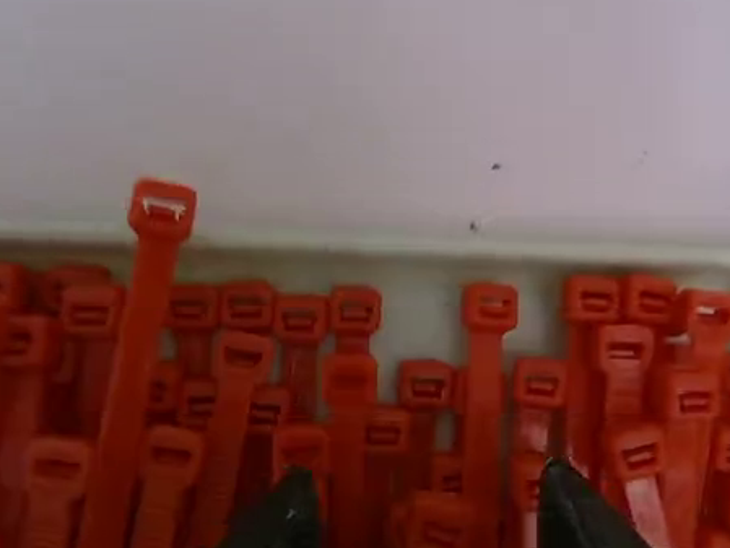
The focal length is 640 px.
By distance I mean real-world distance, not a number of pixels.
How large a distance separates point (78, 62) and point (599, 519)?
11.7 cm

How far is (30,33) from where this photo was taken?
123mm

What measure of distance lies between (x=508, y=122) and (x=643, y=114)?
0.029m

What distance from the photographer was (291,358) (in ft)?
0.367

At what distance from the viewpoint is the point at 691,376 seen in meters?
0.099

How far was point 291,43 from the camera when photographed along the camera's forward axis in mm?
124

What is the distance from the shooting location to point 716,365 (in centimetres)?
10.3

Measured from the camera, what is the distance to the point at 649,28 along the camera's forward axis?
0.419ft

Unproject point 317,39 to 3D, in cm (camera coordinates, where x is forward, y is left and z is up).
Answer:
(12.5, 0.9, 4.6)

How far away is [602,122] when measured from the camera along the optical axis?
0.410ft

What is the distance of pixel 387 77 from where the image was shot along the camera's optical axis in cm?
12.4

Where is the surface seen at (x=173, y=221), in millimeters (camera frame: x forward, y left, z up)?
(101, 29, 8)

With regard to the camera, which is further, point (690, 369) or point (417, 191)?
point (417, 191)

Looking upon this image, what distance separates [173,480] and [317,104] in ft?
0.233

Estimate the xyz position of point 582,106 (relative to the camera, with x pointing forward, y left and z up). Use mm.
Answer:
(125, -44, 34)

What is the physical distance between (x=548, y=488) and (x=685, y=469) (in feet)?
0.107

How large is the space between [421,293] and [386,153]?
2.8cm

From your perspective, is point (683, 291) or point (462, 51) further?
point (462, 51)

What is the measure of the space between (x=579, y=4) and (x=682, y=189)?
0.044 m

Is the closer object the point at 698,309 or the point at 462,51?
the point at 698,309

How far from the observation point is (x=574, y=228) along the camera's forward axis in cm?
12.2
